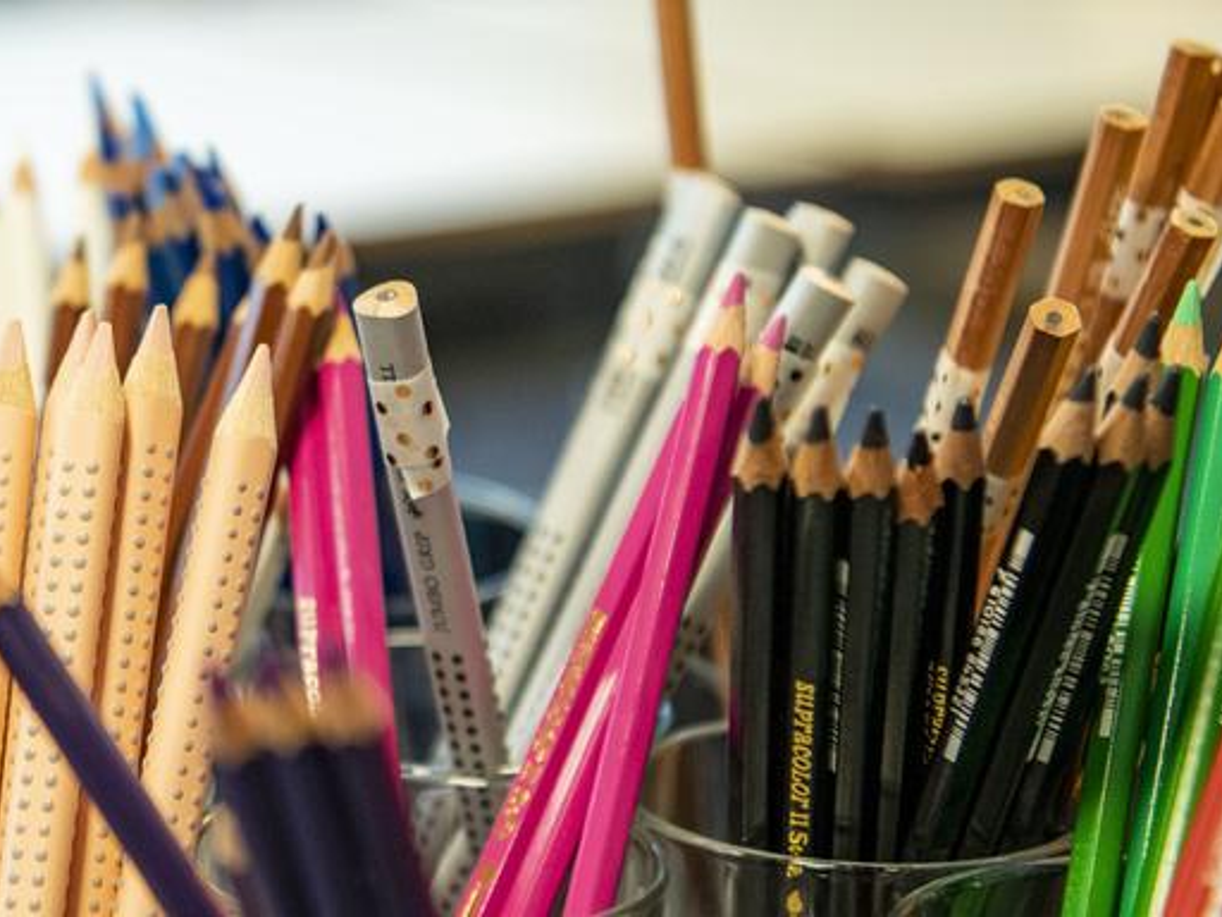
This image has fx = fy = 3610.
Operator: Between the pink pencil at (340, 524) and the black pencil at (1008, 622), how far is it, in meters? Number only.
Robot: 0.113
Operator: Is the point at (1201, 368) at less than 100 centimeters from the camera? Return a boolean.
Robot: True
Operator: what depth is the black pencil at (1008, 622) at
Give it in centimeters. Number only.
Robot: 58.8
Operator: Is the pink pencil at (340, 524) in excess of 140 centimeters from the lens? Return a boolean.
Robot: False
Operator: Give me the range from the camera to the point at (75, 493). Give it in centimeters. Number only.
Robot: 58.1
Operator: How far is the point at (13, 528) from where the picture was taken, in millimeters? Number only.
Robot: 593
